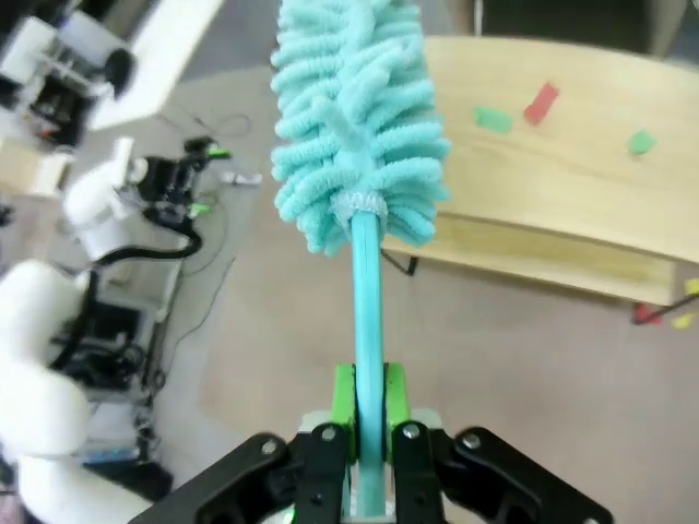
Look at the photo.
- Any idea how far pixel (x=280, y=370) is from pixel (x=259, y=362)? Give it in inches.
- About 2.4 in
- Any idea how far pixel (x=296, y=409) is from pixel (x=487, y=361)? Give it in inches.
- About 15.1 in
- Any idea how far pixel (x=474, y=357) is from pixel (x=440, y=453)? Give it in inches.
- About 21.2 in
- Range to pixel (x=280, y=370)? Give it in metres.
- About 0.800 m
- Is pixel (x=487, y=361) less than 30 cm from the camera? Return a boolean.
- False
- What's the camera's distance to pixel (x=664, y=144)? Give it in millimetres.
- About 230 mm
